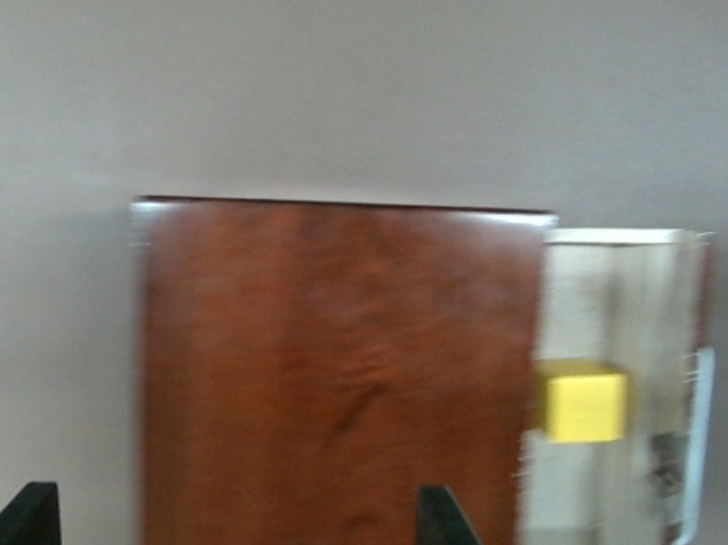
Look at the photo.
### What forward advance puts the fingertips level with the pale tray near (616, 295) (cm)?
30.2

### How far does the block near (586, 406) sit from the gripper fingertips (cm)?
34.2

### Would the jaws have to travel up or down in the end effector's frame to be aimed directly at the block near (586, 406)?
down

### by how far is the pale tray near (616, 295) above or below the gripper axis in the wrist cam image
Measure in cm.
3.0 up

